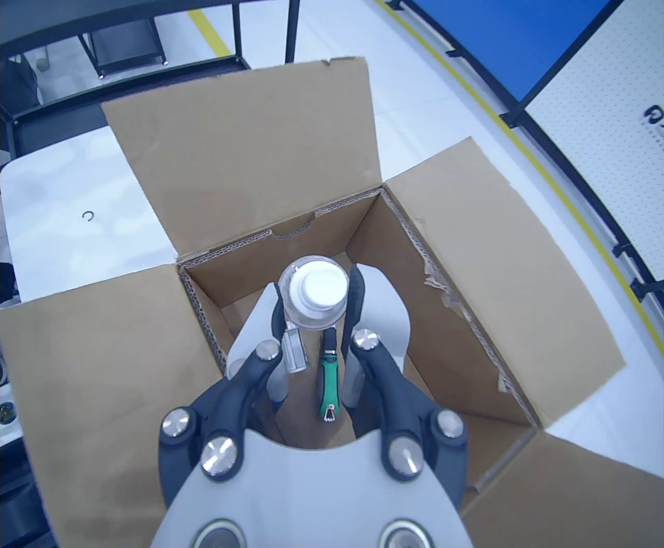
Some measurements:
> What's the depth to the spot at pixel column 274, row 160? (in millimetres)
215 millimetres.
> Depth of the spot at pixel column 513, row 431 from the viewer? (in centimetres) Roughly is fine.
24 centimetres.
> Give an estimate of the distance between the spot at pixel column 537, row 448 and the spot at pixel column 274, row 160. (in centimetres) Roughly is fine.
36 centimetres.
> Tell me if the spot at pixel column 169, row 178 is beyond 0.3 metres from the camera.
No.
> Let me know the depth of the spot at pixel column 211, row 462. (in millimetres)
59 millimetres.
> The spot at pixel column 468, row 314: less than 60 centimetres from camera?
Yes.
